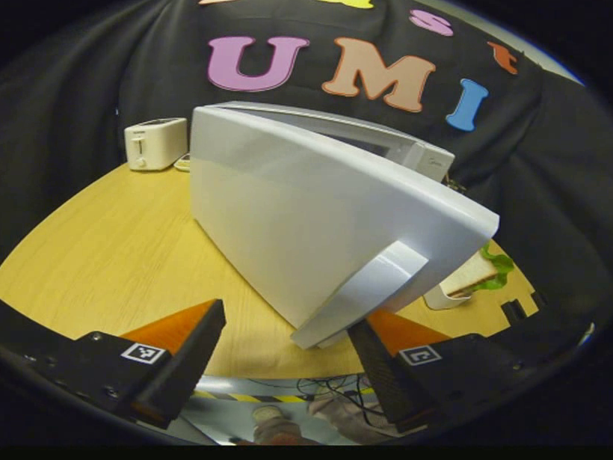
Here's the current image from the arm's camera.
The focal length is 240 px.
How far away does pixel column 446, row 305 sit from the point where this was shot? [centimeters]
32.1 centimeters.
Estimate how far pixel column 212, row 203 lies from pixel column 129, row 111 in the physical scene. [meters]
0.713 meters.
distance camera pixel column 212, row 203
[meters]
0.278 meters.
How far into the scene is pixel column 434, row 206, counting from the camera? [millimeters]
96 millimeters.
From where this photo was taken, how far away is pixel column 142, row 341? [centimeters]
8.0 centimeters.
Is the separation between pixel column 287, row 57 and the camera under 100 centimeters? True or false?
True.
